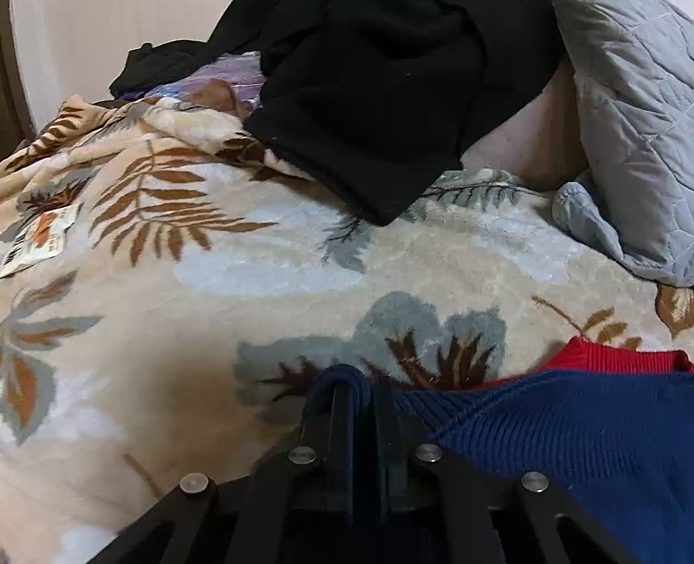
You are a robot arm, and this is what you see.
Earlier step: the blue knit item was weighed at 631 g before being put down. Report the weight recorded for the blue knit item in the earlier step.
631 g
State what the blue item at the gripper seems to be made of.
Ribbed knit fabric
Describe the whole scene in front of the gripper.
A cream blanket with brown and grey leaf patterns covers what looks like a bed, with dark cloth heaped at the back and a grey quilted pillow on the right. A small printed packet lies on the left. In front, a black gripper is at a dark blue ribbed knit item, with a red ribbed one partly visible behind it.
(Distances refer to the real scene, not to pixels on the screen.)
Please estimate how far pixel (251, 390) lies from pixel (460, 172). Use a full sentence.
The segment joining pixel (251, 390) and pixel (460, 172) has a length of 0.264 metres.
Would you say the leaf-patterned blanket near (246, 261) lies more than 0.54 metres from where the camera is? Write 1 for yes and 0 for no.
0
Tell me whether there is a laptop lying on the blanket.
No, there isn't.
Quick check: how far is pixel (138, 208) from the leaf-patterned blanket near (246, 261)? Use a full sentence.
The distance separating pixel (138, 208) and the leaf-patterned blanket near (246, 261) is roughly 0.110 metres.
